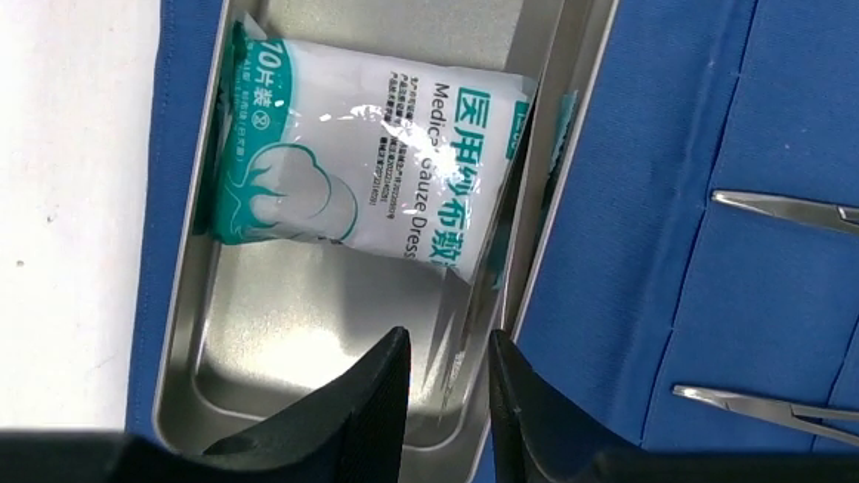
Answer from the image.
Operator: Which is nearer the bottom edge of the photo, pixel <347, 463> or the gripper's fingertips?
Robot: Pixel <347, 463>
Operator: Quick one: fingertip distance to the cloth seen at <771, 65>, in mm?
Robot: Around 128 millimetres
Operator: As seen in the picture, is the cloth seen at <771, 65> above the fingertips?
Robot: Yes
